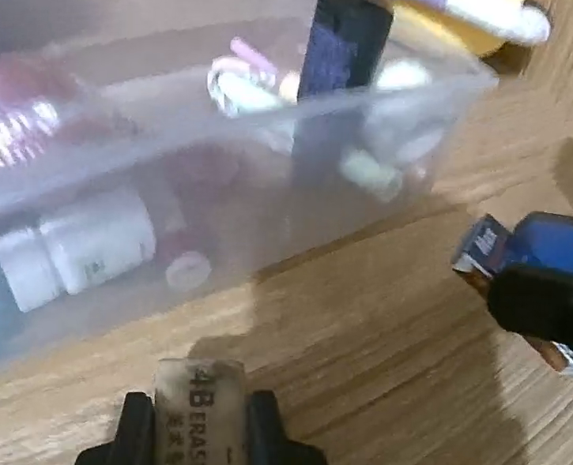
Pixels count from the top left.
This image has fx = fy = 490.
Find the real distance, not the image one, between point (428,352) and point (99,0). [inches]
8.6
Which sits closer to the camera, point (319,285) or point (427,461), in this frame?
point (427,461)
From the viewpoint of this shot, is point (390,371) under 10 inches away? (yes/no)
yes
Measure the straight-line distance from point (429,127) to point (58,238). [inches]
5.3
